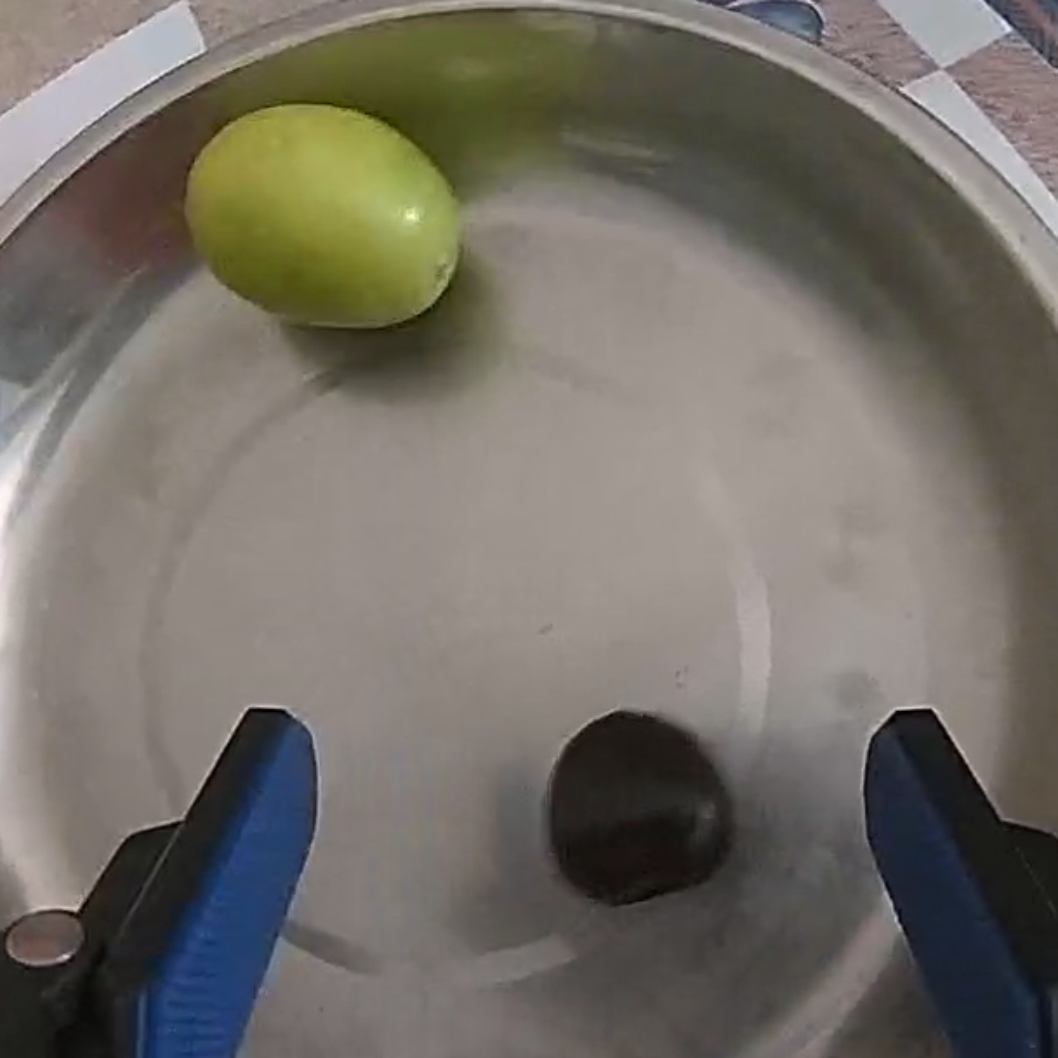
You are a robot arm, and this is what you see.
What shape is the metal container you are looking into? The metal container is round.
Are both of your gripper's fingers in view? Yes, both are.
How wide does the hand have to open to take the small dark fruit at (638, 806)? Just about 2.6 cm.
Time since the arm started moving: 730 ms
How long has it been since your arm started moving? It has been 730 ms since my arm started moving.
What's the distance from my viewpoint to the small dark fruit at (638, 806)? Depth: 14.2 cm.
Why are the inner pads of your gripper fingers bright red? The inner pads of my gripper fingers are actually blue, not red.
